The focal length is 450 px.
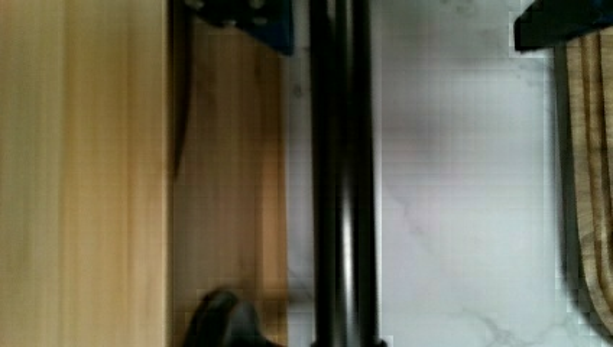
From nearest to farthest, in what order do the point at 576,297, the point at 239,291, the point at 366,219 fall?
1. the point at 366,219
2. the point at 239,291
3. the point at 576,297

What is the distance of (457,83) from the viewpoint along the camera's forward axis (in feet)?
0.743

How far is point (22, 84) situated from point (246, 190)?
9.2 centimetres

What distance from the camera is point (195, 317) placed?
0.142 metres

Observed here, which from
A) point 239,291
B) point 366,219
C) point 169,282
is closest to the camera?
point 169,282

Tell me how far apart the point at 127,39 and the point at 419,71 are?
155 mm

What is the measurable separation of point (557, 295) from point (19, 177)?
22.1 centimetres

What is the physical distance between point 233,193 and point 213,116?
0.033 m

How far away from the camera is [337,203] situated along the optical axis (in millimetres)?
144

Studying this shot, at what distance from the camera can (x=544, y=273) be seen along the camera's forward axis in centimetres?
21.2

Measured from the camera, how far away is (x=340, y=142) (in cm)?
14.6

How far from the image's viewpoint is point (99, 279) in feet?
0.371

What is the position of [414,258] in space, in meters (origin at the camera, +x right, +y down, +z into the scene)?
(0.051, 0.045, 0.226)

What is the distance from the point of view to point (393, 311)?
0.741ft

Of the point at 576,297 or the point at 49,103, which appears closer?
the point at 49,103

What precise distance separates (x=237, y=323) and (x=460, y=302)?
121mm

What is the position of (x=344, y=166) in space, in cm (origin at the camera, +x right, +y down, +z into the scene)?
(1.0, -0.1, 14.5)

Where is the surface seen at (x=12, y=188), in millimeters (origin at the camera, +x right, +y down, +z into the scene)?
(-80, 5, 119)

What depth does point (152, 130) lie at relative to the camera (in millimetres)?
114

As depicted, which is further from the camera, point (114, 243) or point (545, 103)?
point (545, 103)

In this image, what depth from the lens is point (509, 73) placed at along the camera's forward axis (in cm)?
22.1

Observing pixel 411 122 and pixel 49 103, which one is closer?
pixel 49 103
